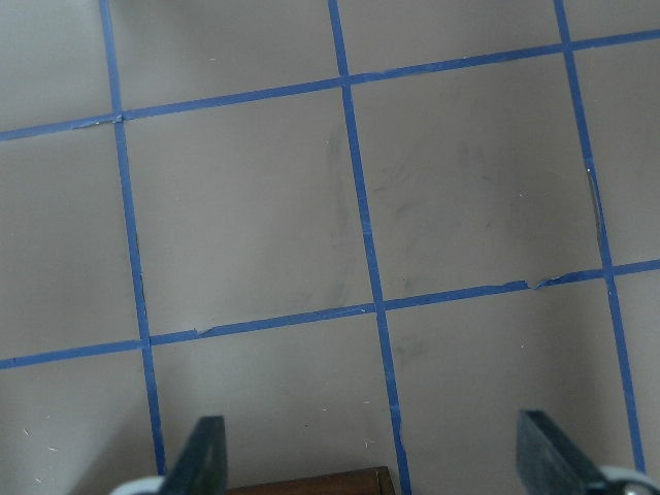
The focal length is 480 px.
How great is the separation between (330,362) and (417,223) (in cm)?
16.8

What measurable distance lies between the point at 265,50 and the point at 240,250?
213 millimetres

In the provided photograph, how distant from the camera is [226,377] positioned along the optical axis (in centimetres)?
48.8

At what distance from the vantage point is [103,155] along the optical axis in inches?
19.70

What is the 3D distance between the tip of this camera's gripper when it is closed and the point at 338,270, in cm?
33.2

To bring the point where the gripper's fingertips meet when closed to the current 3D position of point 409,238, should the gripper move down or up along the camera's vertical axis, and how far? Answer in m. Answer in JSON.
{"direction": "up", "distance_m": 0.066}

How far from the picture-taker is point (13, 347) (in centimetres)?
49.3

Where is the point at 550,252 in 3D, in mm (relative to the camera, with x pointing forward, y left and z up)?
(487, -219, -8)

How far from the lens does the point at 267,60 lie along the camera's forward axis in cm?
50.2

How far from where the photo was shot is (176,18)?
0.506 m

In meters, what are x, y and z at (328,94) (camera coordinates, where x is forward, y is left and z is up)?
(0.499, 0.008, 0.157)

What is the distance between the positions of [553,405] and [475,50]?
0.374m

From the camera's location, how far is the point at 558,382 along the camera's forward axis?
1.575ft

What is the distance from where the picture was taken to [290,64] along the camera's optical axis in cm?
50.2

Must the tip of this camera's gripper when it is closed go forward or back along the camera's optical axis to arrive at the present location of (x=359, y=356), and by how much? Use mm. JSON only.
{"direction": "forward", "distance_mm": 326}

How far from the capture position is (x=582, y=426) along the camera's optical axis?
47.8 cm

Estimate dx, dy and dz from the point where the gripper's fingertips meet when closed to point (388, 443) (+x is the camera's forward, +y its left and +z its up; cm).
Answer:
(32.1, -4.2, -14.1)

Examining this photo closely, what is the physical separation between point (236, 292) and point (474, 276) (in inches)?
9.64

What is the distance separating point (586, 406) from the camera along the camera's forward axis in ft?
1.570

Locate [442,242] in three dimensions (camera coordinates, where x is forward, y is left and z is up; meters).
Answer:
(0.489, -0.109, 0.002)

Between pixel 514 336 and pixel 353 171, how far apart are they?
0.235 metres

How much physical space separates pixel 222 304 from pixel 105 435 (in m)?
0.180
